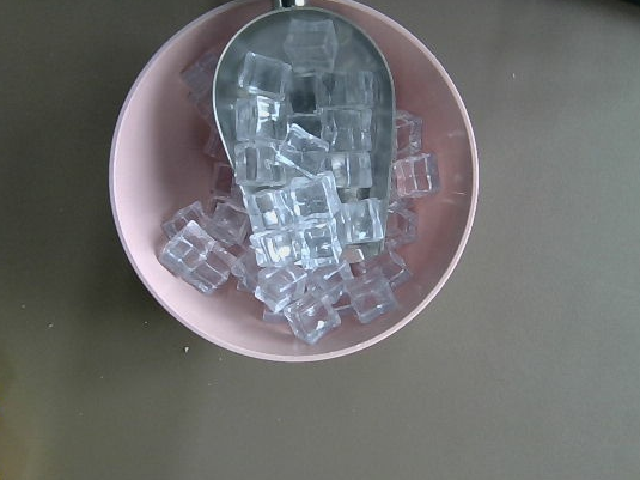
* **point [31, 40] distance from point [44, 278] (centimeters):** 17
* **point [31, 40] camera range (centimeters):** 39
* **point [176, 382] camera depth (centimeters):** 40
* **sensor-to-point [398, 17] distance (centimeters):** 39
* **depth at point [44, 278] (centimeters):** 39
* **3D distance between point [176, 382] and point [616, 79] (centimeters):** 38
